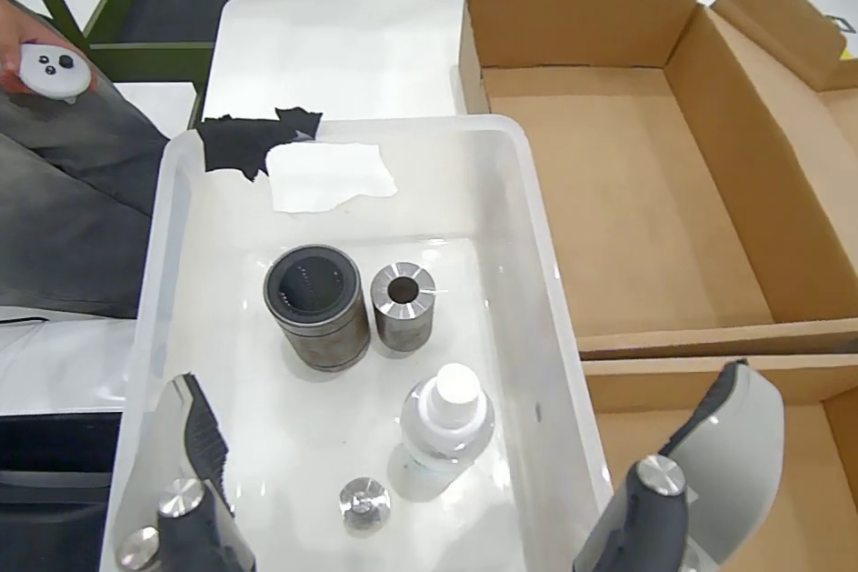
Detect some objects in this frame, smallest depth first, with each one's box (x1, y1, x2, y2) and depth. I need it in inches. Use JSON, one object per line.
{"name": "small metal cap", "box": [339, 477, 391, 533], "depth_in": 8.2}
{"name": "silver metal cylinder", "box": [371, 262, 435, 353], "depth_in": 10.4}
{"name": "dark metal cylinder", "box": [264, 246, 370, 372], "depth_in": 10.6}

